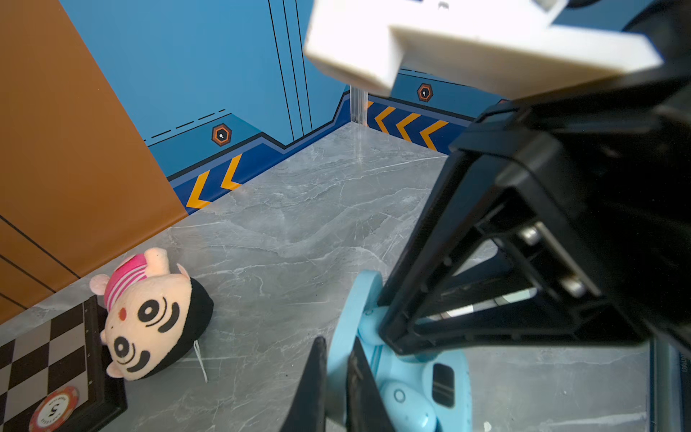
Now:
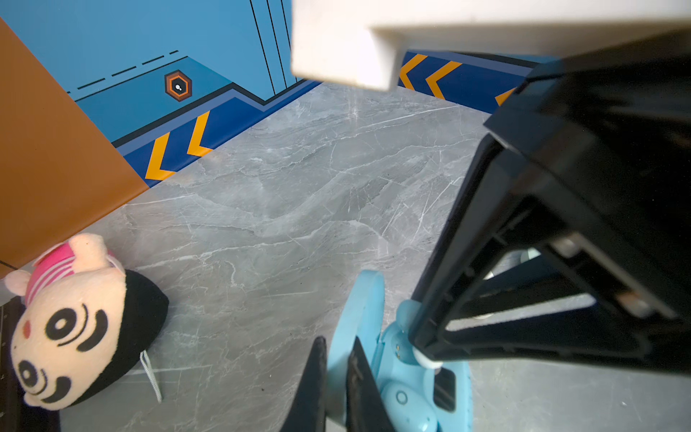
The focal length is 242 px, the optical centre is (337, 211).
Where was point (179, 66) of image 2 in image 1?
[224, 120]
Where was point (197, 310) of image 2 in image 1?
[233, 313]
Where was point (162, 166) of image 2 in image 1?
[200, 197]
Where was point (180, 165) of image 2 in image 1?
[214, 196]
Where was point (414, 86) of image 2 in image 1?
[410, 138]
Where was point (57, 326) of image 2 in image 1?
[146, 312]
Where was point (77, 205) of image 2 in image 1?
[132, 226]
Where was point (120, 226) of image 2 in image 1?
[167, 244]
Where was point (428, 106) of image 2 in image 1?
[421, 155]
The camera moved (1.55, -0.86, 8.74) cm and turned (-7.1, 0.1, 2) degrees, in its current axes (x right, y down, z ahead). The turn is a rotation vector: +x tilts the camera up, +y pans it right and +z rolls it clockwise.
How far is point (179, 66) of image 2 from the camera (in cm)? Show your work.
In image 1: (224, 120)
Lens distortion: small, but non-square pixels can throw off triangulation
Depth ≈ 41.3 cm
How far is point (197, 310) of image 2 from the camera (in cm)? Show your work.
In image 1: (233, 313)
Lens distortion: small
Without the rotation = (233, 313) rotated by (7.1, -0.1, -2) degrees = (240, 283)
Parallax in x = 240 − 197 = 43 px
Pixels from centre = 240 − 337 = -97 px
Depth = (focal length × move right − pixels from centre × move ahead) ÷ parallax = (242 × 1.55 − (-97) × 8.74) ÷ 43 = (375.1 − (-847.78)) ÷ 43 = 1222.88 ÷ 43 = 28.4 cm
